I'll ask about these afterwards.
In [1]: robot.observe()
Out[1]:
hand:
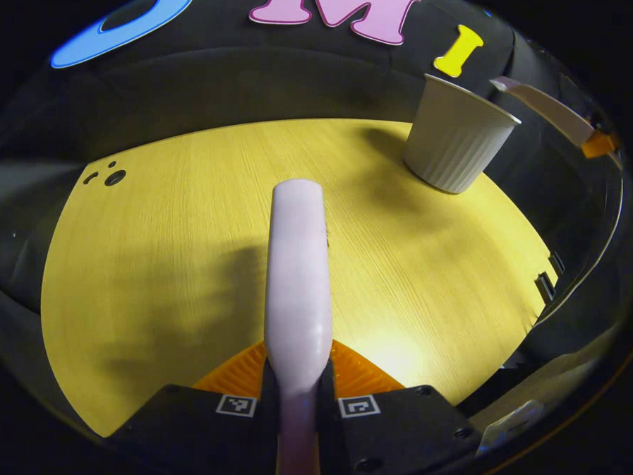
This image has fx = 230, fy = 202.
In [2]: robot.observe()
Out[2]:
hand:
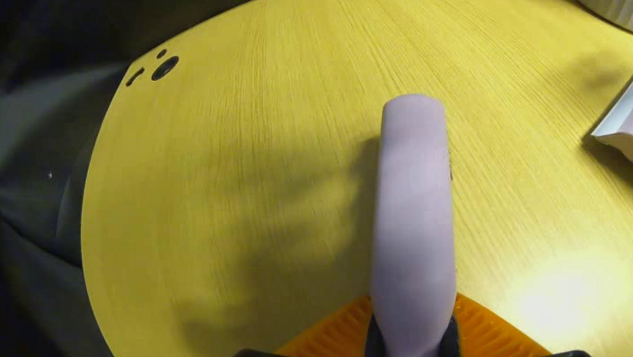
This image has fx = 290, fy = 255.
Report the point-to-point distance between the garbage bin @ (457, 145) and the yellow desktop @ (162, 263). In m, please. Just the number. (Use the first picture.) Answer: 0.508
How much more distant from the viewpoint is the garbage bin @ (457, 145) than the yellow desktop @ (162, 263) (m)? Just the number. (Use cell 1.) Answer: 0.079
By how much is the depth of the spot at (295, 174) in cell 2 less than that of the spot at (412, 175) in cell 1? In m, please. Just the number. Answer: 0.218
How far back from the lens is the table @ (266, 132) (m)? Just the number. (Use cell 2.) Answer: 0.234
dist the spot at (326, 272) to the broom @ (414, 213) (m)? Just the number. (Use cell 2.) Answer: 0.079
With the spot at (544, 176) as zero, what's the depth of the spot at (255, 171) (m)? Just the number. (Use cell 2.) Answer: 0.079
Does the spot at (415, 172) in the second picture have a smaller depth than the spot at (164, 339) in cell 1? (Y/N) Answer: Y
